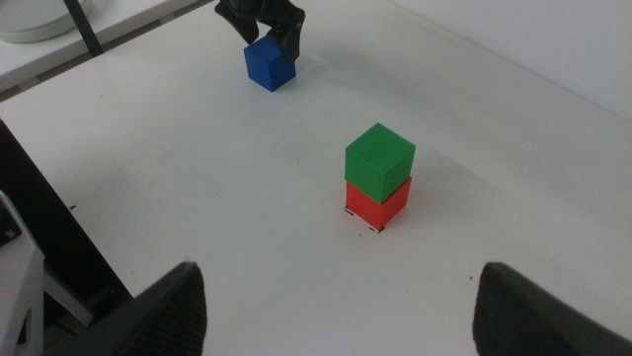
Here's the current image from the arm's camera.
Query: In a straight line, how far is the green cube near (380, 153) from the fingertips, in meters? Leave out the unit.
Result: 0.324
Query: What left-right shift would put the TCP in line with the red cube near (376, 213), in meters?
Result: right: 0.058
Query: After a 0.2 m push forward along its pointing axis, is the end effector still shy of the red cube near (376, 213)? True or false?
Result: True
